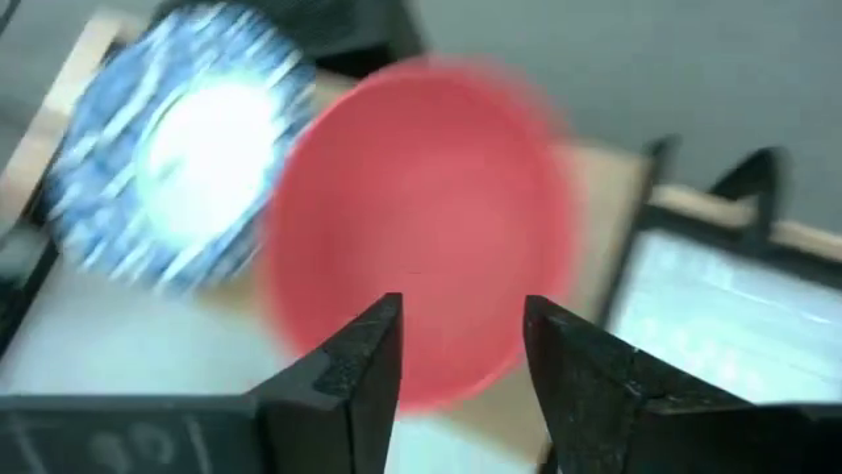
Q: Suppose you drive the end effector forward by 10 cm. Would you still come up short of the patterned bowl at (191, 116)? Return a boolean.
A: true
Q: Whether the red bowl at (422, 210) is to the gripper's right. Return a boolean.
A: false
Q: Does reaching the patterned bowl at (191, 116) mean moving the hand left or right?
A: Should be left.
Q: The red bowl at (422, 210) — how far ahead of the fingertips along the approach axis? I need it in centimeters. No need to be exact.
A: 12 cm ahead.
